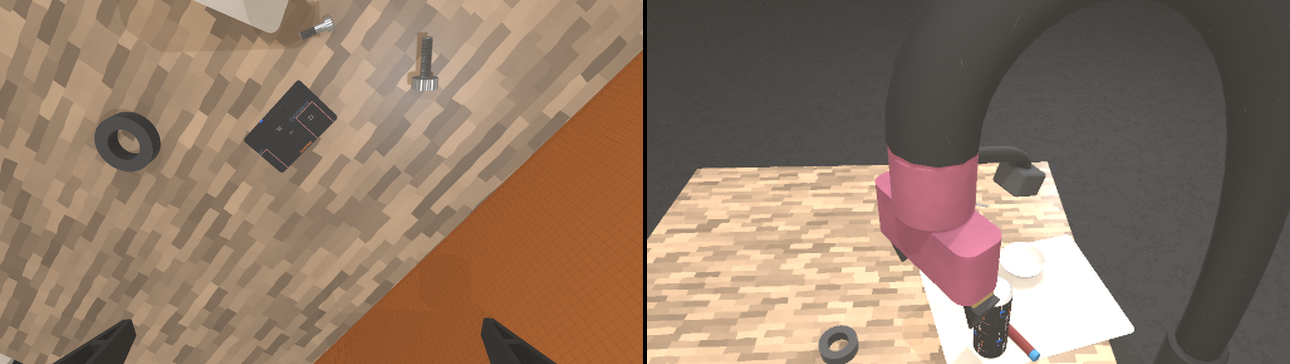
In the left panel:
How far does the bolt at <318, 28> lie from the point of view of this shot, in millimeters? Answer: 343 millimeters
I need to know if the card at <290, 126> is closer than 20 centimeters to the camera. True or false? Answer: False
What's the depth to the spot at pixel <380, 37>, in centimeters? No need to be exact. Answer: 35 centimeters
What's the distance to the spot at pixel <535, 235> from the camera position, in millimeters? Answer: 450 millimeters
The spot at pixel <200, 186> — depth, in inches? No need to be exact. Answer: 17 inches
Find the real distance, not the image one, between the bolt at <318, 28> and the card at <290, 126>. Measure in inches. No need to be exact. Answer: 4 inches
